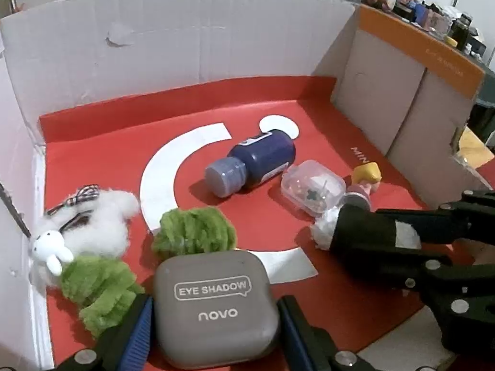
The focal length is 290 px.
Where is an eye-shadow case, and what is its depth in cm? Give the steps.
Position in the image: (215, 309)
Edges: (153, 320), (272, 295)
Apparent span = √((272 - 153)² + (320 - 295)²) = 122 px
Physical span ≈ 4.4 cm
Distance = focal length × physical span / apparent span = 290 × 4.4 / 122 = 10.5 cm
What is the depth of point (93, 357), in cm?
7.2
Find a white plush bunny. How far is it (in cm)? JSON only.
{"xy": [89, 225], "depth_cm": 11.9}
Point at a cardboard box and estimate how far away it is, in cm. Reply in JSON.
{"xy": [196, 38], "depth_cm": 16.4}
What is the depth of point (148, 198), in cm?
15.9
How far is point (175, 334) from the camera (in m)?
0.092
